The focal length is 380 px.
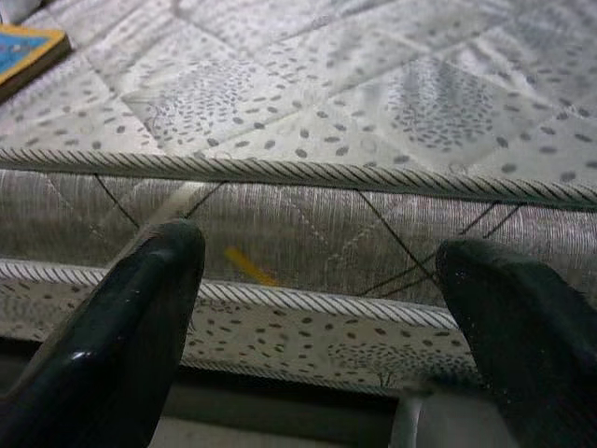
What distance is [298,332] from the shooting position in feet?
0.812

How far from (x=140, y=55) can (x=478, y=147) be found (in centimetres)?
27.0

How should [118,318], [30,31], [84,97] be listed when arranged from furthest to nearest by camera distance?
[30,31], [84,97], [118,318]

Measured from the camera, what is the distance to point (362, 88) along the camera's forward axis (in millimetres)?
248

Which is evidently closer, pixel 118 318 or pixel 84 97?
pixel 118 318

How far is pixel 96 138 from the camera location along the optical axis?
0.750ft

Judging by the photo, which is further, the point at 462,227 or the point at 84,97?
the point at 84,97

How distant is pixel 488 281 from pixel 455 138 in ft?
0.495

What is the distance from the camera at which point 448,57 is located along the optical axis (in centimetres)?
27.1

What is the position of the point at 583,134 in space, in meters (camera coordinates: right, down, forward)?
(0.152, -0.048, 0.203)

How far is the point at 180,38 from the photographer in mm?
329

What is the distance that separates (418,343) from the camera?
0.226 m

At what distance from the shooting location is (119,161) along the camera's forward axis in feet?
0.679

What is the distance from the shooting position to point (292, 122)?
226mm

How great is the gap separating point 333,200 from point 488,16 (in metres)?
0.249

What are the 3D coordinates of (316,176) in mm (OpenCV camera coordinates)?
(8, -23, 190)

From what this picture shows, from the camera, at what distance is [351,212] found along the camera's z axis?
18.7 centimetres

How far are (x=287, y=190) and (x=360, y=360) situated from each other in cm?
14.2

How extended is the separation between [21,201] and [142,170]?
0.258ft

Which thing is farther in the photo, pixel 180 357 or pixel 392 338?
pixel 392 338

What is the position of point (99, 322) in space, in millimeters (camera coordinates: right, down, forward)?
(-32, 16, 59)

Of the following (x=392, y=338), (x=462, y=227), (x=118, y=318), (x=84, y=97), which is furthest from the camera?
(x=84, y=97)

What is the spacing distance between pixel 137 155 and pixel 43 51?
0.172 metres
